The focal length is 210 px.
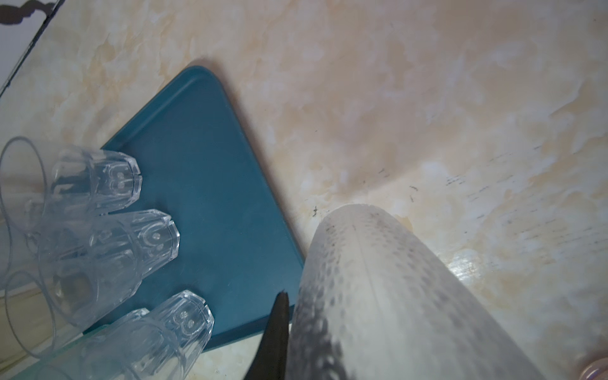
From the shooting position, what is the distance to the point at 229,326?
25.5 cm

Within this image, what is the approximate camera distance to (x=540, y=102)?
154 millimetres

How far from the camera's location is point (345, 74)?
0.638ft

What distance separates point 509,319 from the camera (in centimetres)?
17.0

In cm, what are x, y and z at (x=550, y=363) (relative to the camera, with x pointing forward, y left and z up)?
(16.4, -19.5, -12.9)

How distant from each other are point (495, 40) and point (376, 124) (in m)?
0.099

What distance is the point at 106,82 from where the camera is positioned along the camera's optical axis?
11.42 inches

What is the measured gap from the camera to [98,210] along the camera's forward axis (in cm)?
24.7

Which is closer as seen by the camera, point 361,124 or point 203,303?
point 361,124

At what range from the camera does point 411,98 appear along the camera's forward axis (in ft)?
0.589

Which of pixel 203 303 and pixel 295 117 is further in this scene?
pixel 203 303

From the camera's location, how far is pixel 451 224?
0.177 metres

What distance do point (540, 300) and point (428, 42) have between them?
20.6cm

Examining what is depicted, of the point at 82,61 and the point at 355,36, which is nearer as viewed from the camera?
the point at 355,36

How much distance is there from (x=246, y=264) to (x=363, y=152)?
168 millimetres

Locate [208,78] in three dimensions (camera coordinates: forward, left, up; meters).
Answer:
(0.236, 0.098, 0.108)

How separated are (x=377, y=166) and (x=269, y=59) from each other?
14.5 cm
